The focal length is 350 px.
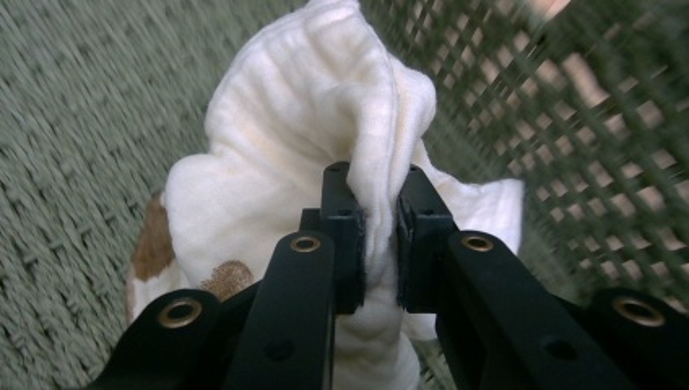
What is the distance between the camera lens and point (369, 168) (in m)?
0.090

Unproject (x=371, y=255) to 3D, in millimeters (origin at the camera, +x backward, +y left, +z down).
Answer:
(-89, -7, 15)

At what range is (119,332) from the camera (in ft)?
0.454

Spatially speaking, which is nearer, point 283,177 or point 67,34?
point 283,177

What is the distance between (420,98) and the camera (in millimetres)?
104

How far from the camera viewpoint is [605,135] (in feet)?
0.403

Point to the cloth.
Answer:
(317, 122)

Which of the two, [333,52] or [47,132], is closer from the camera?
[333,52]

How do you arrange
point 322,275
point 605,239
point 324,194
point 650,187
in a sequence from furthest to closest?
point 605,239 → point 650,187 → point 324,194 → point 322,275

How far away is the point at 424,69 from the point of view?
179 millimetres

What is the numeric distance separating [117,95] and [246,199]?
0.089 m

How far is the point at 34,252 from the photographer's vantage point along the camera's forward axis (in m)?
0.139

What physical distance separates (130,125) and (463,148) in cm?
15.5

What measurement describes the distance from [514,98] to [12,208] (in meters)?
0.208

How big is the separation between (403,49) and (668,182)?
125mm

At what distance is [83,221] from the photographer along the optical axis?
0.144 m

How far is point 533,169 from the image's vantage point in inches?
6.21

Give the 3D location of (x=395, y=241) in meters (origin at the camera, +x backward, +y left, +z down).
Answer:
(-0.091, -0.013, 0.012)
